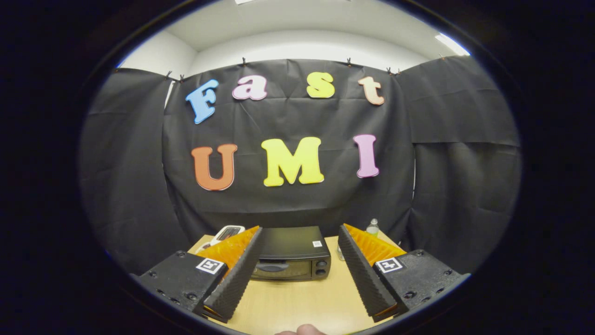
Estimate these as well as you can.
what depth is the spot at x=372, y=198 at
34.9 inches.
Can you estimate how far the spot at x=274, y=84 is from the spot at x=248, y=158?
22.7 inches.
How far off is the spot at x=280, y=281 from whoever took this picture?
16.8 inches.
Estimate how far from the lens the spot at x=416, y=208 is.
34.1 inches.
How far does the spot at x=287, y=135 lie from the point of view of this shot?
33.6 inches.
